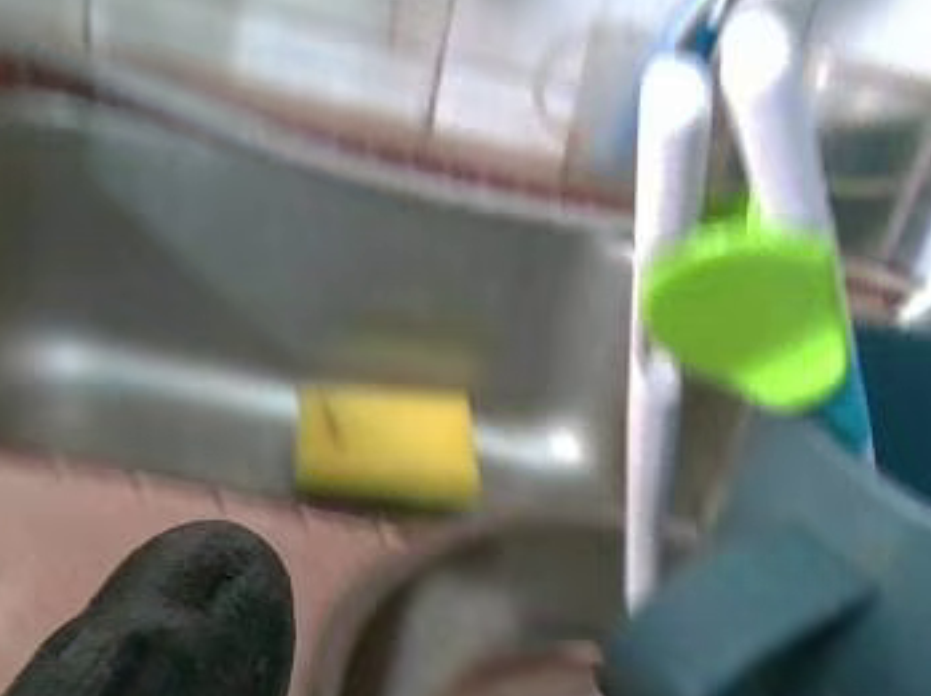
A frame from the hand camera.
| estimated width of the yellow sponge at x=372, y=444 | 0.092m. |
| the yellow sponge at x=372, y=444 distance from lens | 0.561m. |
